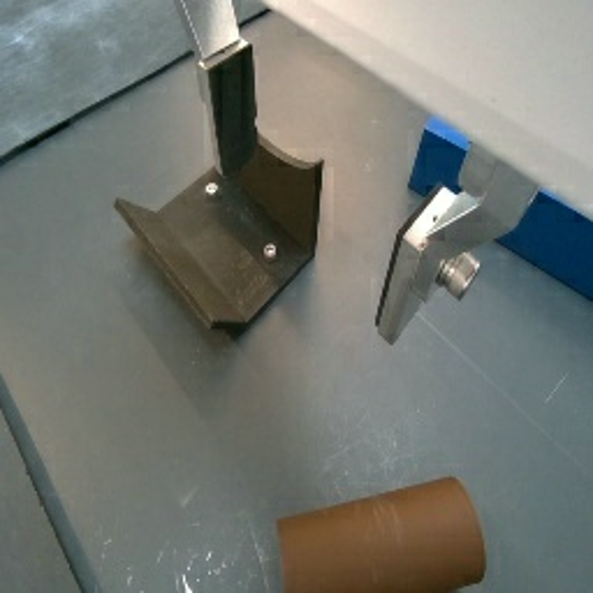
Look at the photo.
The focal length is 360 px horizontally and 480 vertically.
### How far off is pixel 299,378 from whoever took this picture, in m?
About 0.255 m.

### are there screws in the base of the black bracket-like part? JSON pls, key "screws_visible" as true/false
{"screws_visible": true}

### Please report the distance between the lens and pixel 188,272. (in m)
About 0.264 m.

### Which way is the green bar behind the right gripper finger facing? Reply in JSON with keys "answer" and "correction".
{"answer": null, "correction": "the bar behind the right finger is blue, not green"}

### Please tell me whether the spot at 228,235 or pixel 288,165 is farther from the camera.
The spot at 228,235.

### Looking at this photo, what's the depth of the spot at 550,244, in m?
About 0.285 m.

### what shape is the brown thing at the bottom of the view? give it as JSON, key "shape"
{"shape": "cylinder"}

